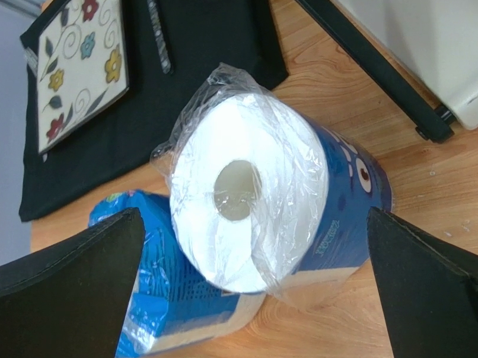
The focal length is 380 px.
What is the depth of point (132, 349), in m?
0.233
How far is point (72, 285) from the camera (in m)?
0.095
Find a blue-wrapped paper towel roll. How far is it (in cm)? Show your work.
Location: (184, 312)
Opposite edges: (164, 196), (193, 343)
Apparent size = √((193 - 164)² + (343 - 196)²) = 150 px
Actual size ≈ 10.2 cm
Depth = focal length · actual size / apparent size = 380 · 10.2 / 150 = 25.8 cm
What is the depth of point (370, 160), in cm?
24.9
